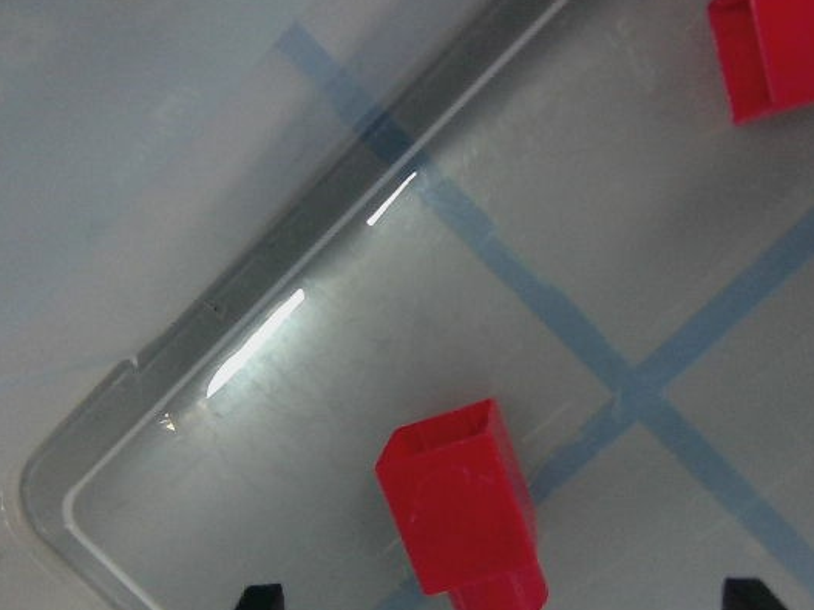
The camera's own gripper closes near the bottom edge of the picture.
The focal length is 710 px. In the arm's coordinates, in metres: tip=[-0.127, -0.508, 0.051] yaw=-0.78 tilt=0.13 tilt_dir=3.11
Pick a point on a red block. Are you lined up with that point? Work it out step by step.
Red block: pixel (450, 479)
Where the gripper would land: (499, 563)
Error right in the picture: about -0.011 m
Error up in the picture: about 0.021 m
Picture right, in the arm's axes = (cos(yaw), sin(yaw)) = (cos(-0.78), sin(-0.78)) = (0.711, -0.703)
Picture up, in the arm's axes = (-sin(yaw), cos(yaw)) = (0.703, 0.711)
Move = error right * picture right + error up * picture up = -0.011 * (0.711, -0.703) + 0.021 * (0.703, 0.711) = (0.007, 0.023) m
New position = tip + move = (-0.127, -0.508) + (0.007, 0.023) = (-0.120, -0.485) m
Length of the move = sqrt(0.007^2 + 0.023^2) = 0.024 m
Lined up (within 0.02 m)? 0.024 >= 0.02, so no
